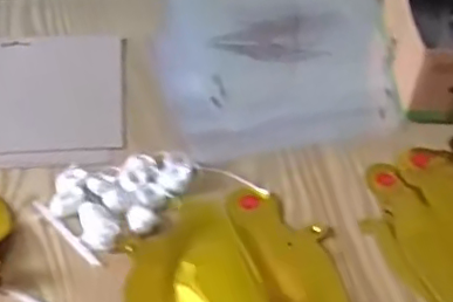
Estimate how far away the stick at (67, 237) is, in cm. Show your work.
Edge pixels: (34, 200), (99, 266)
True size ≈ 6.5 cm
Apparent size = √((99 - 34)² + (266 - 200)²) = 93 px
Focal length ≈ 690 px
Depth = focal length · true size / apparent size = 690 · 6.5 / 93 = 48.2 cm
